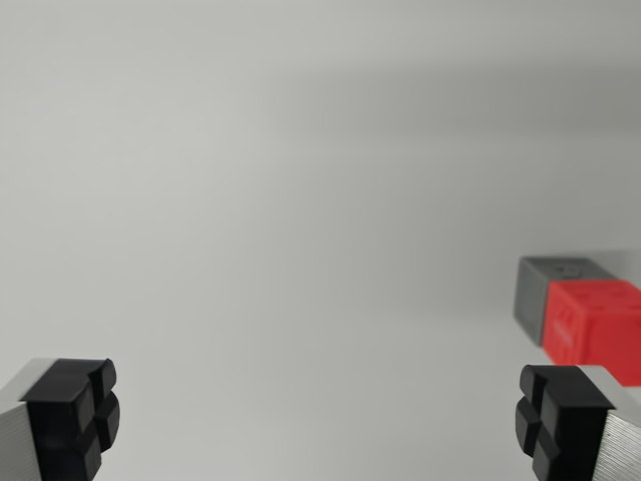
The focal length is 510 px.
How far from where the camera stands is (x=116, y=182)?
40.2 cm

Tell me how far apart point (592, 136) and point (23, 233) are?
45.5cm

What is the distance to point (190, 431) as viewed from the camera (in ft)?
1.519

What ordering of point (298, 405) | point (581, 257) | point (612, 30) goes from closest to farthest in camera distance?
1. point (612, 30)
2. point (581, 257)
3. point (298, 405)

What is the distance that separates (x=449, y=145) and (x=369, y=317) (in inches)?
6.10

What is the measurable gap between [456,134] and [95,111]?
27.5 cm

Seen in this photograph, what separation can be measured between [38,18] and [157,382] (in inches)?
11.93

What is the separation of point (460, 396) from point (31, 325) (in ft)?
1.233

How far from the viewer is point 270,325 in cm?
43.4

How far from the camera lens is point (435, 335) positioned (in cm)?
43.4

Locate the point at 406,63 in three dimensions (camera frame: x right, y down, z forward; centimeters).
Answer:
(5.7, -13.2, 37.5)

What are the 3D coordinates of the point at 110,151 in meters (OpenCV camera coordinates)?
(-0.169, -0.070, 0.396)

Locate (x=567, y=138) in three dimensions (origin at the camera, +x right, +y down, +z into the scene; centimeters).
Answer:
(18.2, -7.9, 38.9)

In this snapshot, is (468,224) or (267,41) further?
(468,224)

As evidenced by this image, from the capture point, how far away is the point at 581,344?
1.049ft

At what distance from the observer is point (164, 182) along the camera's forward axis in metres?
0.402

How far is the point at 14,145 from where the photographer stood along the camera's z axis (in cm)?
39.6

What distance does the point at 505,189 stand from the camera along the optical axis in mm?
400

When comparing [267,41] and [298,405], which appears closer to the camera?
[267,41]

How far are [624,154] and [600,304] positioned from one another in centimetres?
13.6

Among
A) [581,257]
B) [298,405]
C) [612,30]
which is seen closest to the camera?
[612,30]

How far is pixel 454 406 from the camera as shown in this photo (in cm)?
45.3
